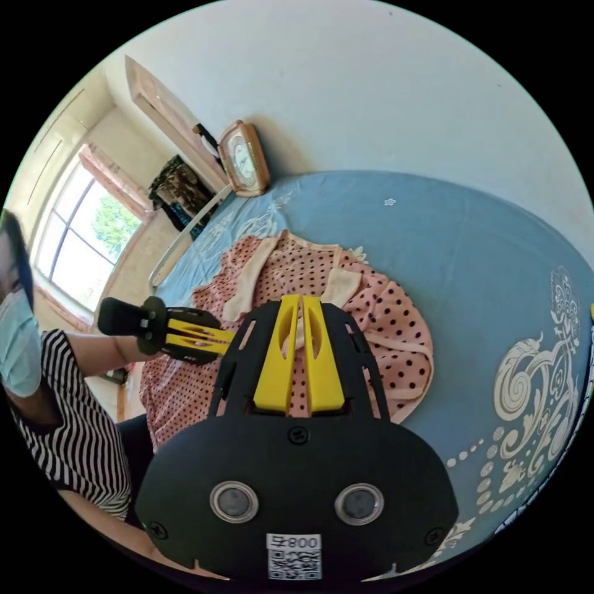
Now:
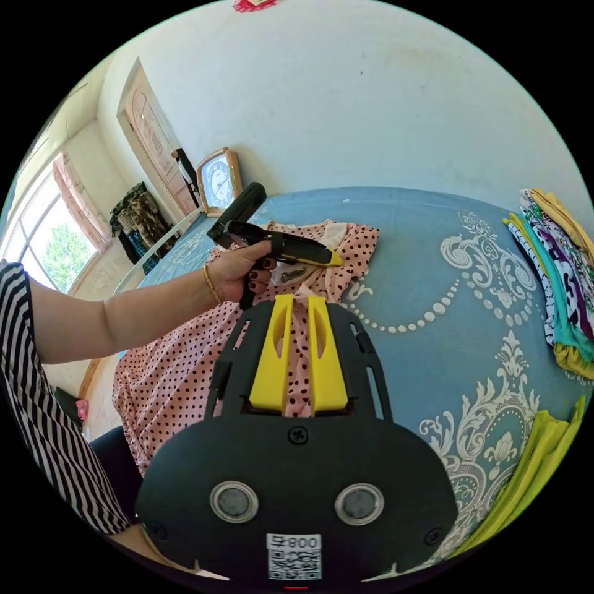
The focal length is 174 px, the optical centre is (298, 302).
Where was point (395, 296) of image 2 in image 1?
hidden
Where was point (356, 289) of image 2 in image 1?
hidden
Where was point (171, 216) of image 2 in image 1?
[211, 185]
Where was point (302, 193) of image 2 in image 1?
[336, 175]
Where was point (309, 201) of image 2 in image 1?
[338, 193]
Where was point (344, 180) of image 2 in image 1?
[393, 162]
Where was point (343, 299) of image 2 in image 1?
hidden
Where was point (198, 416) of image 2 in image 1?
hidden
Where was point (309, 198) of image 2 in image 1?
[341, 188]
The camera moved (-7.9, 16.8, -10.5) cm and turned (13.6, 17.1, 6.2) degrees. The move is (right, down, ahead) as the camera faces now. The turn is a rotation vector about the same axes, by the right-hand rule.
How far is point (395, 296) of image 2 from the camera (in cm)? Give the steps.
In image 1: hidden, so can't triangulate
Estimated depth ≈ 22.6 cm
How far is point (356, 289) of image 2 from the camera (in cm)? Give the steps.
In image 1: hidden, so can't triangulate
Estimated depth ≈ 25.7 cm
